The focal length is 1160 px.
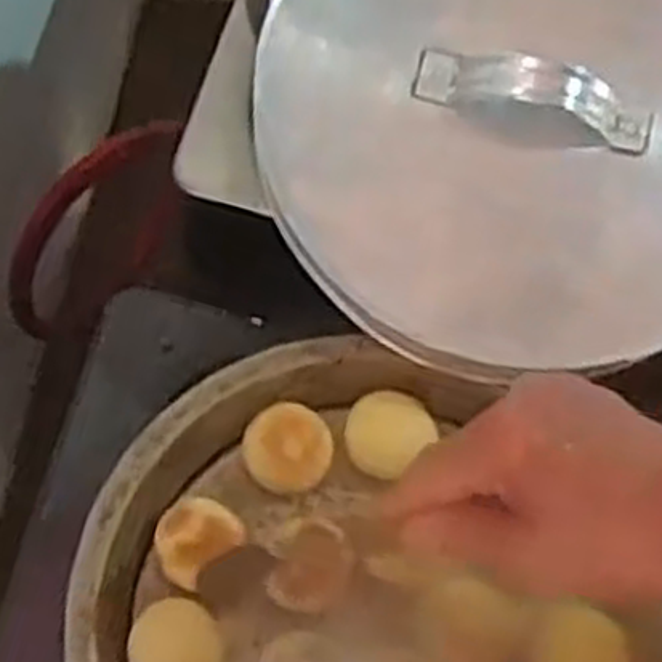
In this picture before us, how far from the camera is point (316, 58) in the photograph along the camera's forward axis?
1.798ft

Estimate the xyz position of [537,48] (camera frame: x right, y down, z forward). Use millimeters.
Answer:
(96, -131, 565)

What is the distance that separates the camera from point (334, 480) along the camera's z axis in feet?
1.809

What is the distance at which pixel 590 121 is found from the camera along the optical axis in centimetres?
53.9

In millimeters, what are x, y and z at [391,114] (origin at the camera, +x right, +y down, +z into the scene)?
(27, -99, 546)

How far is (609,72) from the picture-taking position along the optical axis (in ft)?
1.868

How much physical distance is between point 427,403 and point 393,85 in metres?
0.148

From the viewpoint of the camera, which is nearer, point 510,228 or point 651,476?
point 651,476

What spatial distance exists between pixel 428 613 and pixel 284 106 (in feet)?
0.783

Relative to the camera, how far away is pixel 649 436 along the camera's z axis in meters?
0.389

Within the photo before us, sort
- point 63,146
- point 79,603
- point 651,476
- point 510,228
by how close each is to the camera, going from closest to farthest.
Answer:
point 651,476, point 79,603, point 510,228, point 63,146

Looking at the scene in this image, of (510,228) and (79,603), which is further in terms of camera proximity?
(510,228)

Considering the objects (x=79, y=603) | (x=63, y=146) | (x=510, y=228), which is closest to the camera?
(x=79, y=603)

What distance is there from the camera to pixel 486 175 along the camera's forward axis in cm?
54.4

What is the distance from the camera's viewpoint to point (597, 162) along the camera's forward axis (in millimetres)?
552

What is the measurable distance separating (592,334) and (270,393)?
14.9 cm

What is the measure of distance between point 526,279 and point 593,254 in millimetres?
35

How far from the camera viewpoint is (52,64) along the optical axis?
45.58 inches

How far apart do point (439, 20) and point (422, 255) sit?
0.389 feet

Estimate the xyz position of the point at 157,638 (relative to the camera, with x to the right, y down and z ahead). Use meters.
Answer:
(-0.074, 0.132, 0.487)

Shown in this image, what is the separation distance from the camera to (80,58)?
1.168 metres

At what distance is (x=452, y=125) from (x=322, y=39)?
7.2 cm

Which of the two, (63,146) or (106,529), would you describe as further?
(63,146)
